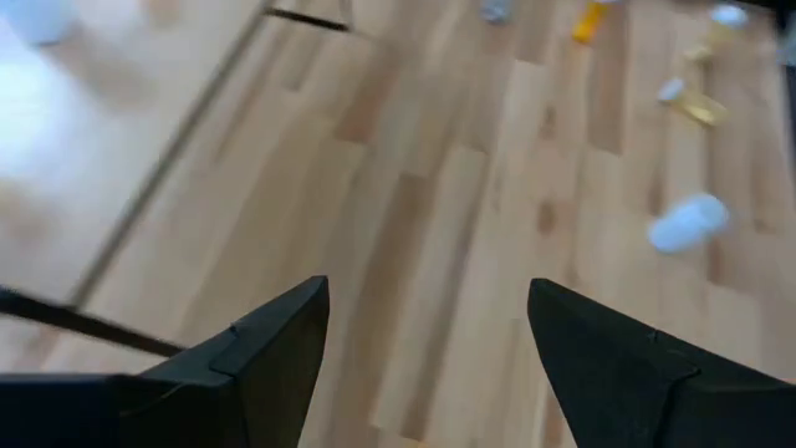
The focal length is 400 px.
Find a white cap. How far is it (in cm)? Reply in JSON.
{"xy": [673, 87], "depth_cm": 45.9}
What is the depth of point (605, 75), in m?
0.48
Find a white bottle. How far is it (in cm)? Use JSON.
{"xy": [694, 219], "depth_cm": 33.9}
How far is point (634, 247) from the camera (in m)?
0.39
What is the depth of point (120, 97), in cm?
43.6
